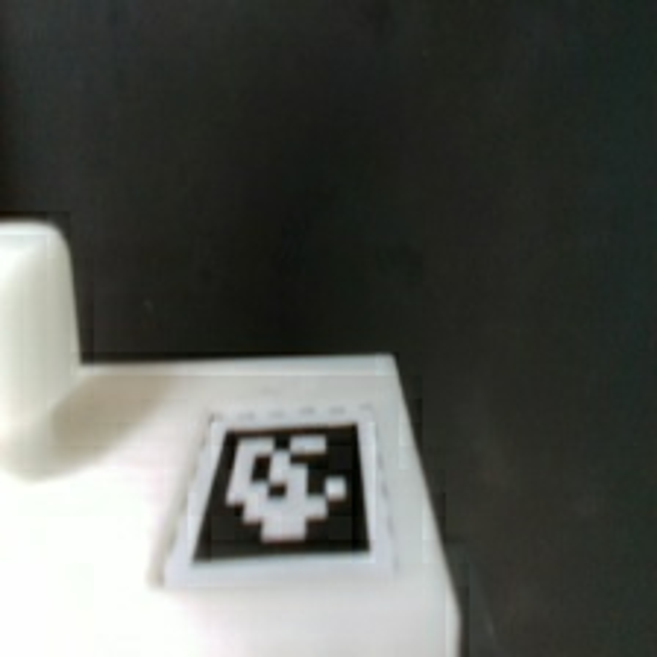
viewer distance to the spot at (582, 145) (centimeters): 12.5
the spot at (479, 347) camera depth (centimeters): 13.5
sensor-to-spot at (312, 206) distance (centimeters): 12.7
